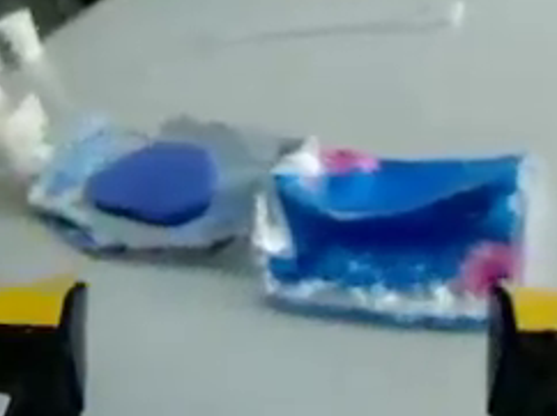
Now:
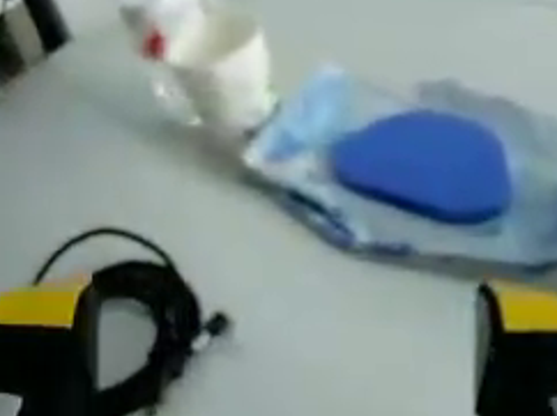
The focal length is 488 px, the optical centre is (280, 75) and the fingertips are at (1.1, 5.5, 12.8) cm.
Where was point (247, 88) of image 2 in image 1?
[25, 142]
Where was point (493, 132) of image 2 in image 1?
[206, 150]
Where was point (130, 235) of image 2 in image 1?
out of view
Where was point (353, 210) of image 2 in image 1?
[100, 224]
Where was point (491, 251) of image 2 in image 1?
[182, 241]
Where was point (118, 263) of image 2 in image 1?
out of view
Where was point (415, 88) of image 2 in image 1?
[160, 125]
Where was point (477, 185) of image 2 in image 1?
[184, 193]
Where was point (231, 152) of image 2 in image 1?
[21, 193]
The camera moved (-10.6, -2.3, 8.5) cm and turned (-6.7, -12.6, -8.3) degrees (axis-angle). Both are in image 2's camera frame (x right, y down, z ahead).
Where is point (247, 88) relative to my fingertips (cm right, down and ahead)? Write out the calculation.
Same point in image 1: (25, 142)
Lens distortion: too large to triangulate
Depth by eye ≈ 30.9 cm
Right of the camera = (x - centre x) * depth / focal length = (247 - 280) * 30.9 / 488 = -2.1 cm
Down from the camera = (y - centre y) * depth / focal length = (88 - 75) * 30.9 / 488 = 0.8 cm
From the fingertips = (right, down, depth) - fingertips = (-2.1, 0.8, 30.9) - (1.1, 5.5, 12.8) = (-3.2, -4.7, 18.1) cm
Would the fingertips close on that exact spot? no
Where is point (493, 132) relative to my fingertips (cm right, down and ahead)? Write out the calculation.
Same point in image 1: (206, 150)
Lens distortion: too large to triangulate
Depth by eye ≈ 26.9 cm
Right of the camera ≈ 12.7 cm
Down from the camera ≈ 3.4 cm
From the fingertips = (right, down, depth) - fingertips = (12.7, 3.4, 26.9) - (1.1, 5.5, 12.8) = (11.6, -2.1, 14.1) cm
Would the fingertips close on that exact spot? no
